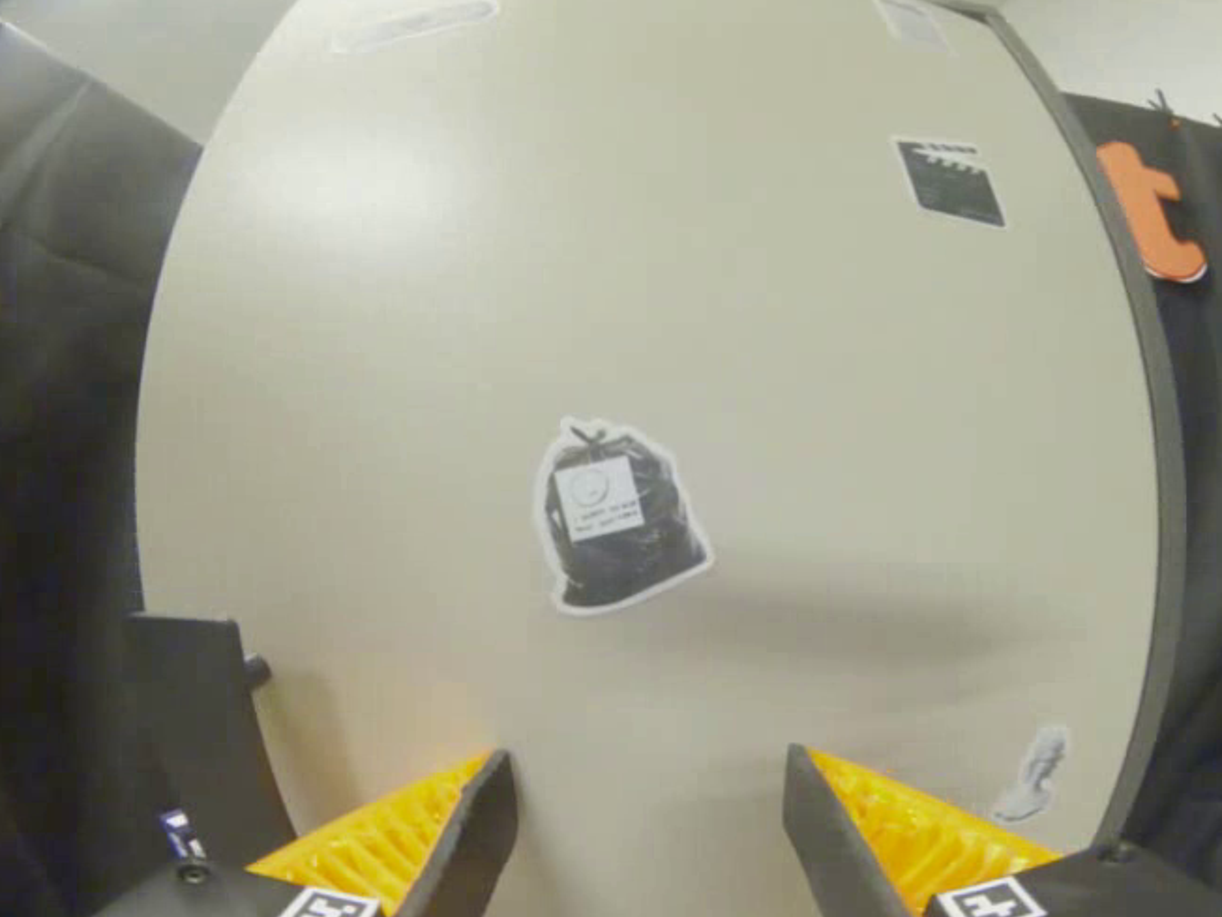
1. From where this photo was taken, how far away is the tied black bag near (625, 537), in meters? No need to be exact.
0.15 meters
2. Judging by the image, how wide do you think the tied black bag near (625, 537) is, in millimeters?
34 millimeters
